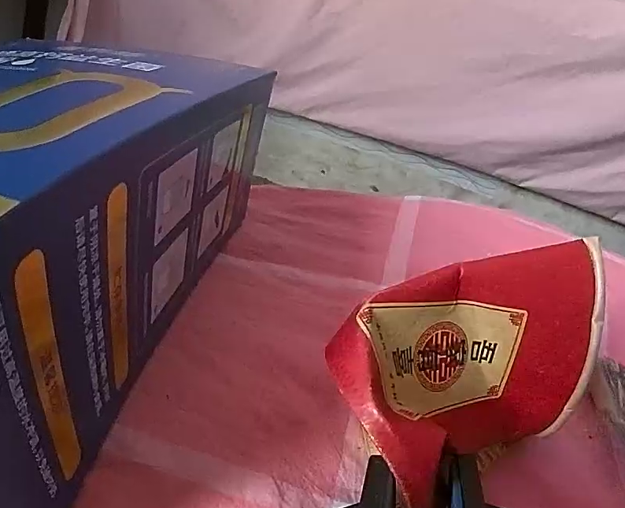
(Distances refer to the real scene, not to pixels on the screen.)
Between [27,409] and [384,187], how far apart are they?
1.14 m

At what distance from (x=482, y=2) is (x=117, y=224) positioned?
985 millimetres

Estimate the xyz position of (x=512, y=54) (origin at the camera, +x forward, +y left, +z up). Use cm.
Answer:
(88.7, -38.5, 43.4)

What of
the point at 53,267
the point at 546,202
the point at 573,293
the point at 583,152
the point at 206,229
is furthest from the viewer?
the point at 546,202

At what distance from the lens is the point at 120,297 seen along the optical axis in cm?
10.8

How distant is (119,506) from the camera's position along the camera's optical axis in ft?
0.32

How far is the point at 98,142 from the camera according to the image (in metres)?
0.09

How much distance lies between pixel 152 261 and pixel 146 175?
1.05 inches

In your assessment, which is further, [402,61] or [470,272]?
[402,61]

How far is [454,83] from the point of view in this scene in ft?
3.13

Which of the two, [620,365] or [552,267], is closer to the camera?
[552,267]

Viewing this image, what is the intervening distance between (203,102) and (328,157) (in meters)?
1.06

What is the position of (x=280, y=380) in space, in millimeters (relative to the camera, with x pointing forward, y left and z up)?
(140, 10, -37)

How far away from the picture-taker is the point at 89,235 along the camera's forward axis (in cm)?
8.6

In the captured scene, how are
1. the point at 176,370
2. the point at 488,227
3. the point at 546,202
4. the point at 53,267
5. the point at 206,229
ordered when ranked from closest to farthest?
1. the point at 53,267
2. the point at 176,370
3. the point at 206,229
4. the point at 488,227
5. the point at 546,202

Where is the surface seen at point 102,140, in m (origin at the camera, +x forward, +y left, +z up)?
(0.089, 0.043, 0.024)

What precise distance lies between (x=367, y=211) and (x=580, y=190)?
943 millimetres

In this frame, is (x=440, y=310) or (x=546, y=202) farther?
(x=546, y=202)

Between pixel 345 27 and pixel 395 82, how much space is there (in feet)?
0.54

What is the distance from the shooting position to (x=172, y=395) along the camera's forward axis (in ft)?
0.42

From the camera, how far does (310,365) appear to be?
0.484ft

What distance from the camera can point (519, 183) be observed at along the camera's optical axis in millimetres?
1026

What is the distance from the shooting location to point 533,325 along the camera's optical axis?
105mm
